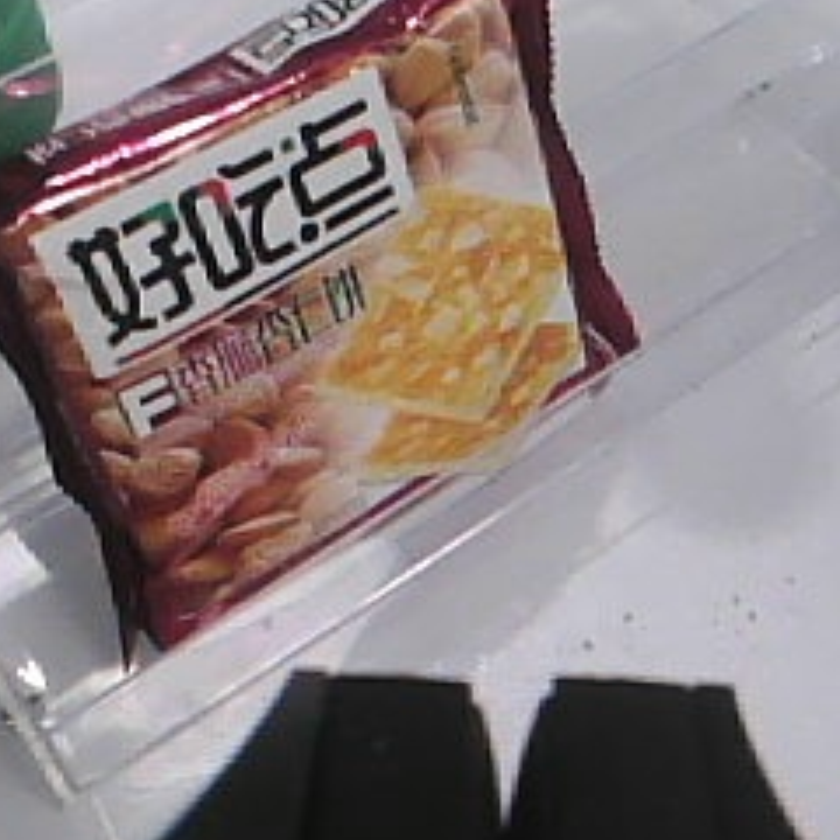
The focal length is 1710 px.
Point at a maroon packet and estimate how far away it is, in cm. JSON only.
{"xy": [288, 288], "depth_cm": 36.7}
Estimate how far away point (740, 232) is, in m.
0.49
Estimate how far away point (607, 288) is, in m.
0.43
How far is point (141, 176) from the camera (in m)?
0.34
